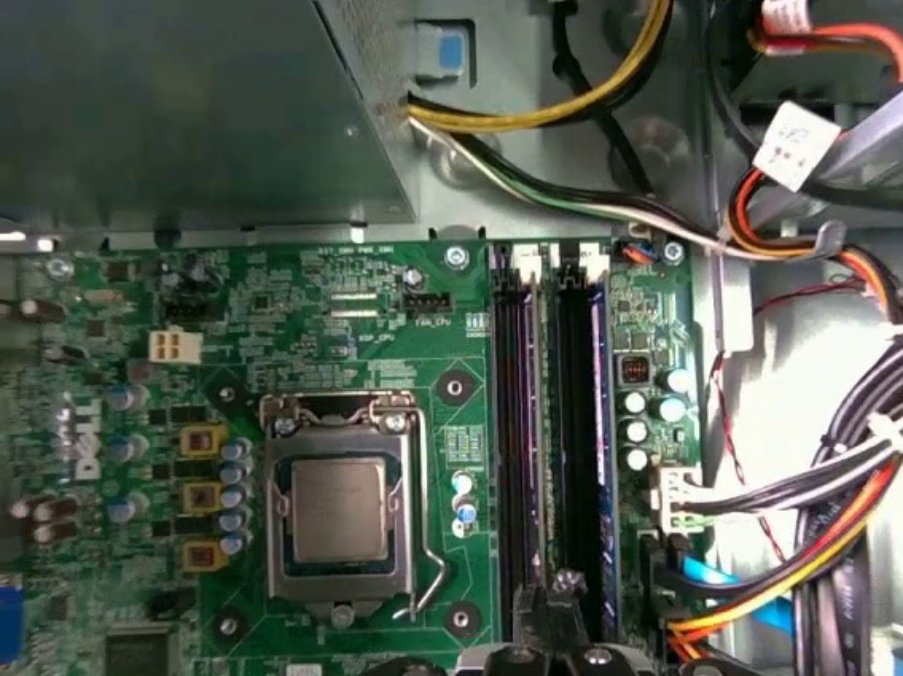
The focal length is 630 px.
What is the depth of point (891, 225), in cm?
20.7
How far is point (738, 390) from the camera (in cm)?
22.5
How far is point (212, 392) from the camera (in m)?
0.21
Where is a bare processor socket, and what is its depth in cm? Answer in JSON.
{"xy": [338, 509], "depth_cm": 20.0}
